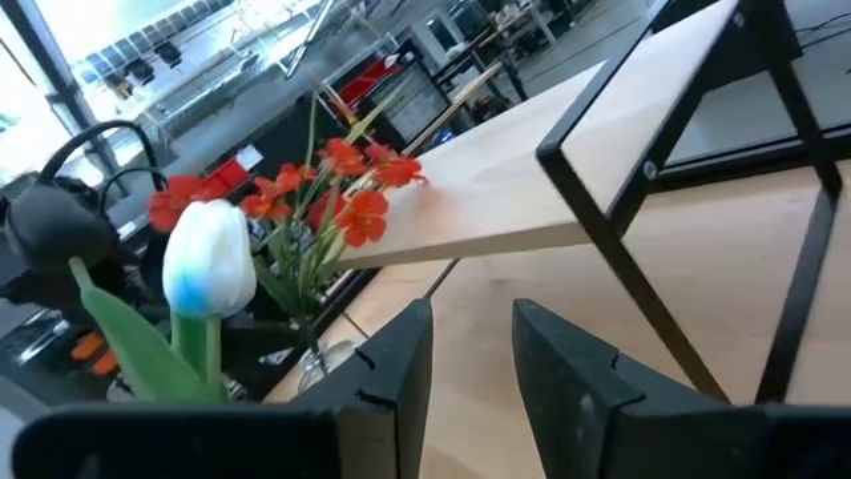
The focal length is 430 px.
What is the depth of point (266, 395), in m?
0.690
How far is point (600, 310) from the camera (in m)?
0.342
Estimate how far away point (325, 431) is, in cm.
3.6
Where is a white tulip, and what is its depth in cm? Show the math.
Location: (208, 266)
Endpoints: (200, 203), (213, 314)
Size in pixels = √((213 − 200)² + (314 − 203)²) = 112 px
Real size ≈ 4.4 cm
Depth = focal length × real size ÷ size in pixels = 430 × 4.4 ÷ 112 = 16.9 cm
